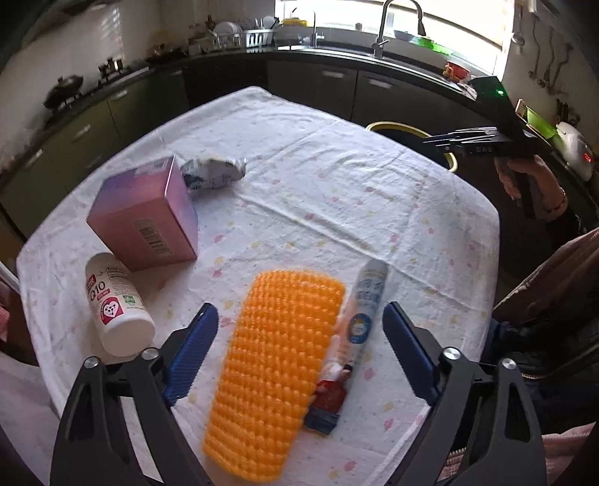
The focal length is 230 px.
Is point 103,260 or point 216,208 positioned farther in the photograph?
point 216,208

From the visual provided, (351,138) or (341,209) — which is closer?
(341,209)

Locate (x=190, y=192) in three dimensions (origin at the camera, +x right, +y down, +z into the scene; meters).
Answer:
(-0.127, -0.065, 0.249)

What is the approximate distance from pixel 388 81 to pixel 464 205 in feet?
2.178

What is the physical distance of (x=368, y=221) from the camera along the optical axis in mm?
229

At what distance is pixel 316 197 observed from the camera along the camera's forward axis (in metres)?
0.247

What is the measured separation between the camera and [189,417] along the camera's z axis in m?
0.116

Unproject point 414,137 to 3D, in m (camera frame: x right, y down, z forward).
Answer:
(0.317, -0.294, 0.511)

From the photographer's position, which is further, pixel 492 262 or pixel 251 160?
pixel 251 160

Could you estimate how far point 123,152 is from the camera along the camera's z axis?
28.4 centimetres

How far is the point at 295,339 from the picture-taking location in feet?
0.416

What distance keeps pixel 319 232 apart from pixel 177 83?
1.467 metres

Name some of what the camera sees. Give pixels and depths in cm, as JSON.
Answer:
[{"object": "crumpled wrapper", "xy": [213, 174], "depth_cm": 23.4}, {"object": "orange spiky mat", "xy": [273, 370], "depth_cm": 11.6}, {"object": "white pill bottle", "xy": [114, 304], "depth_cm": 11.8}, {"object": "pink box", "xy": [146, 220], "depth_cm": 14.2}, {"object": "toothpaste tube", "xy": [359, 314], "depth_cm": 14.1}]

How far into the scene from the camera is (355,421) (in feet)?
0.398

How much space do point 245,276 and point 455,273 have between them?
0.672ft

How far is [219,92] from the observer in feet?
3.192

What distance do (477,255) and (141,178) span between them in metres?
0.344

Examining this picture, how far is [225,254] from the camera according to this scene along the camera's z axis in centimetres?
19.9
